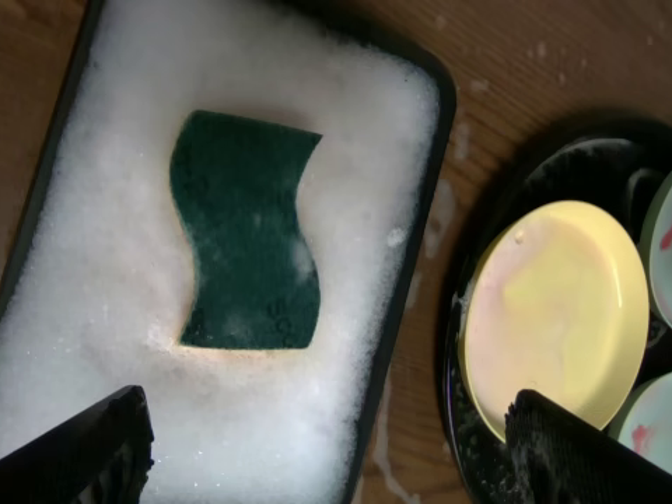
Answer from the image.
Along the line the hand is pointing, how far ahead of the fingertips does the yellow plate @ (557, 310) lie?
22.1 cm or so.
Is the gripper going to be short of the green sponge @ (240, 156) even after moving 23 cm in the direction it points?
No
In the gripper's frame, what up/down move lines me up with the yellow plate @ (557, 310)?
The up/down offset of the yellow plate @ (557, 310) from the tool axis, in the gripper's own frame, is 11.9 cm down.
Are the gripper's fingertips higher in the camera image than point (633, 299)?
No.
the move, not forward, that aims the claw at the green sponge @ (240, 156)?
Just 4.3 cm to the left and 1.7 cm up.
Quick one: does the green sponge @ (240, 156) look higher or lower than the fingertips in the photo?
The green sponge @ (240, 156) is higher in the photo.
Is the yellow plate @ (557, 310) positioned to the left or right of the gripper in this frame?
My answer: right.
